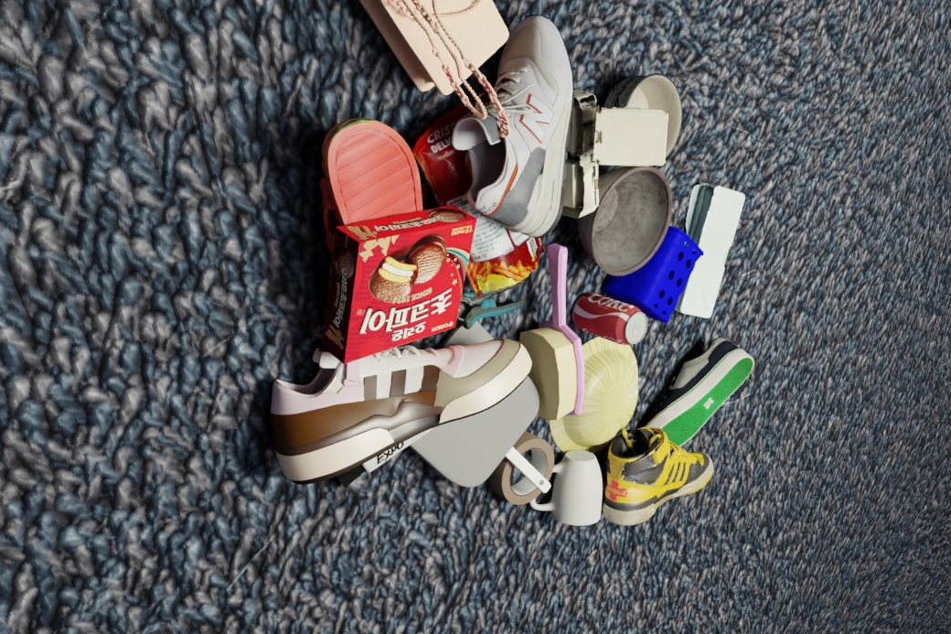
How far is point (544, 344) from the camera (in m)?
1.03
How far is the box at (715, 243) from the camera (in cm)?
126.7
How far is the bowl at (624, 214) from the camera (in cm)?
108.8
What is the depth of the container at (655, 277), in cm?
116.9
